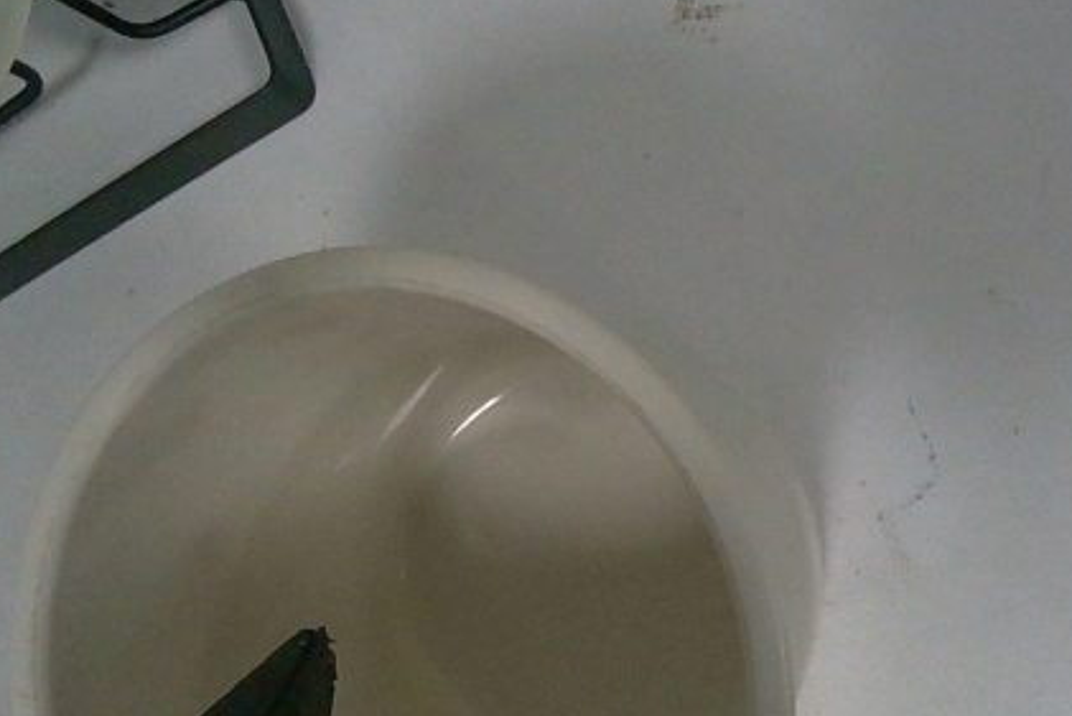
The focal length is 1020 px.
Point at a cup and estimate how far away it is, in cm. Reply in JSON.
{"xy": [551, 549], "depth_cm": 19.2}
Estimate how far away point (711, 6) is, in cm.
18.4
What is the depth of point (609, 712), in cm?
18.9
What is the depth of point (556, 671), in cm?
19.2
